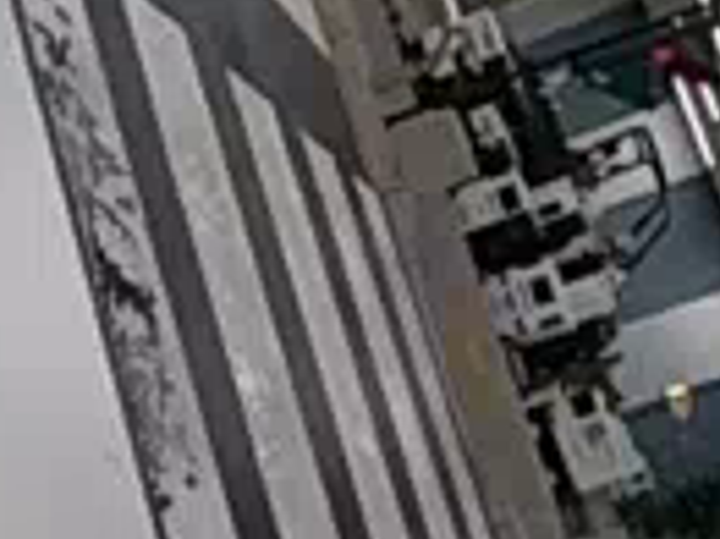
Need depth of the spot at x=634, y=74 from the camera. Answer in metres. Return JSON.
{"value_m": 6.78}
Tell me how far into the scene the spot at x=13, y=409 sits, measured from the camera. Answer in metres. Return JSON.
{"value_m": 0.59}
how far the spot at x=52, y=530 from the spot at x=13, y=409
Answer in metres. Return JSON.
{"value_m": 0.06}
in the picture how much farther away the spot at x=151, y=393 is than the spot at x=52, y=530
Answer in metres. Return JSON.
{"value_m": 2.15}
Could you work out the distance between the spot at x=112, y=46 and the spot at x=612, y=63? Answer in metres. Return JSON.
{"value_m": 4.01}
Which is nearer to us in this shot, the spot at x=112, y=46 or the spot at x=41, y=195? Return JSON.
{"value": "spot at x=41, y=195"}
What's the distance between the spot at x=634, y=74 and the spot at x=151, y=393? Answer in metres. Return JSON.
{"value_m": 4.70}
